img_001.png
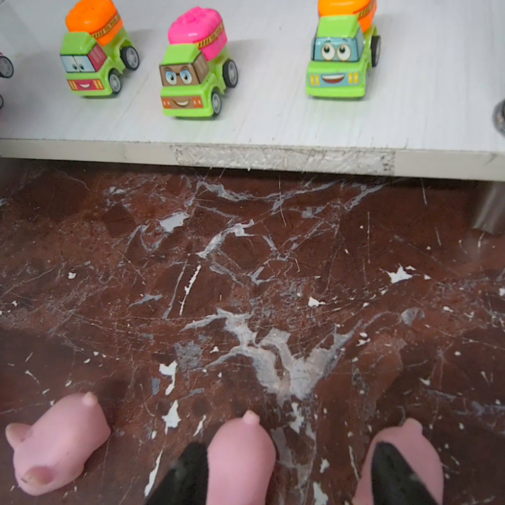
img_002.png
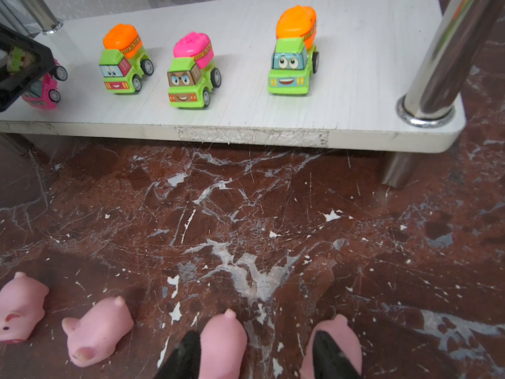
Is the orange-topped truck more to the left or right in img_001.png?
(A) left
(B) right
A
